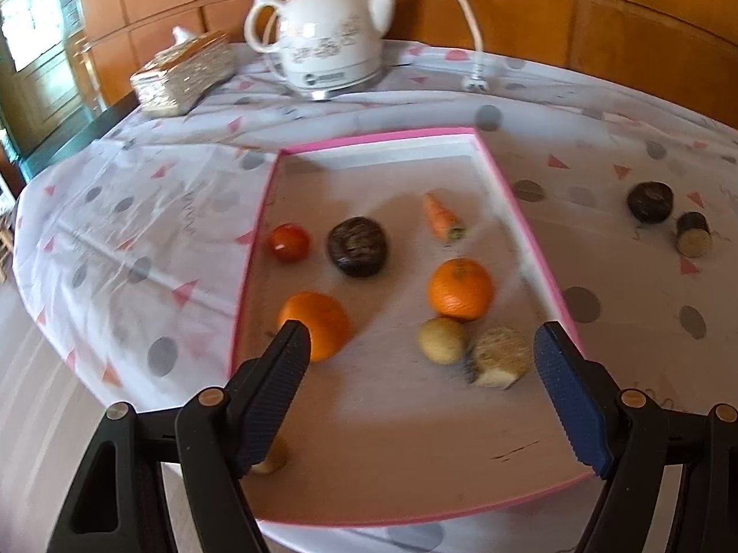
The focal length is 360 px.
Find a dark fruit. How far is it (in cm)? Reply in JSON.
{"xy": [358, 249], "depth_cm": 23.1}
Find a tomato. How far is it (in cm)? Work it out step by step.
Location: (287, 241)
Opposite edges: (280, 260), (297, 225)
Size in the image = √((297 - 280)² + (260 - 225)²) = 39 px
Physical size ≈ 2.8 cm
Depth = focal length × physical size / size in the image = 360 × 2.8 / 39 = 25.8 cm
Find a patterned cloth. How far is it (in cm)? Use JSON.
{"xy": [136, 234], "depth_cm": 27.9}
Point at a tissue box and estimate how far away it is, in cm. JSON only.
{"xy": [171, 82], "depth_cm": 43.0}
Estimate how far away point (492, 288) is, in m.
0.204
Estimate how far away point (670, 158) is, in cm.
36.2
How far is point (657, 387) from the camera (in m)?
0.179
